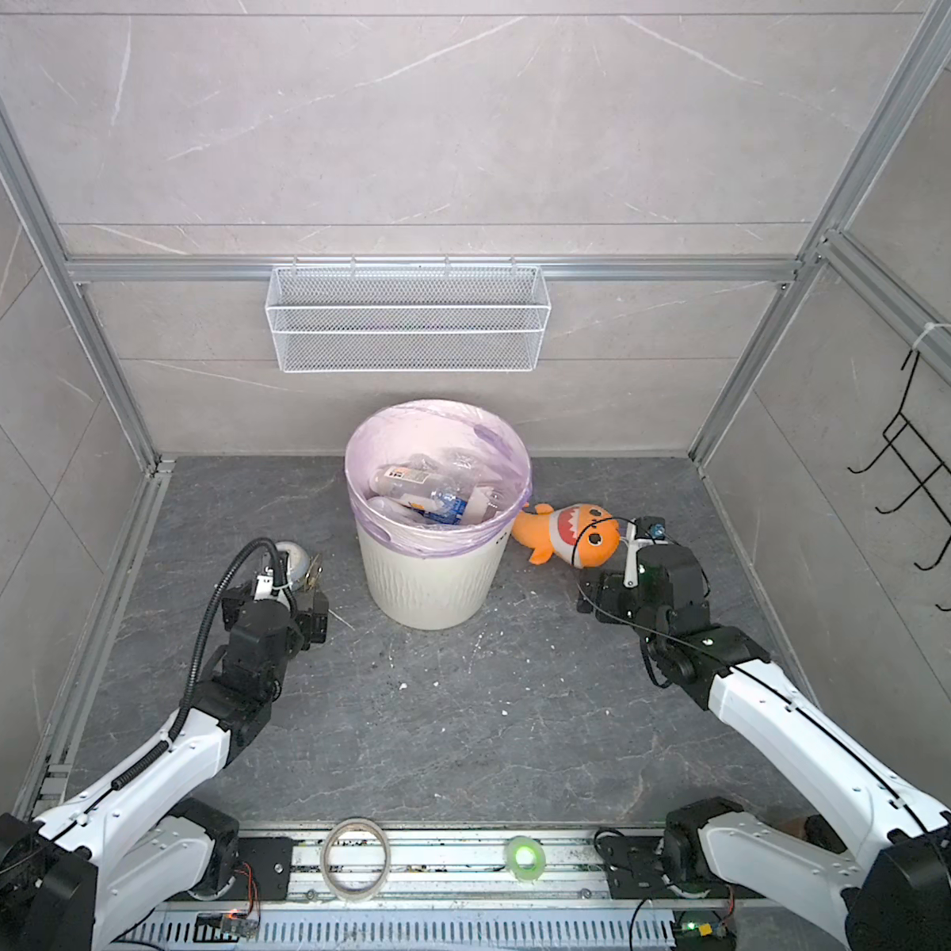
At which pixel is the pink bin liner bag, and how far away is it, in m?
(427, 479), 0.849 m
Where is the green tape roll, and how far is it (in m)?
(525, 859), 0.767 m
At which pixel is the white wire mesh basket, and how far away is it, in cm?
(348, 325), 95.2 cm
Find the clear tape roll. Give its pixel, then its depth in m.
(355, 861), 0.770 m
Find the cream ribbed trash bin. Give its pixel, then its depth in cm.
(414, 590), 86.4 cm
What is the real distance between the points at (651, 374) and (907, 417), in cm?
40.7
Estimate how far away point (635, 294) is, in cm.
98.7
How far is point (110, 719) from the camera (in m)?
0.885
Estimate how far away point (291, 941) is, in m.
0.709
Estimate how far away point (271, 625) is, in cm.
63.0
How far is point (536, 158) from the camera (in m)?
0.818
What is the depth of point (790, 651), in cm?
100.8
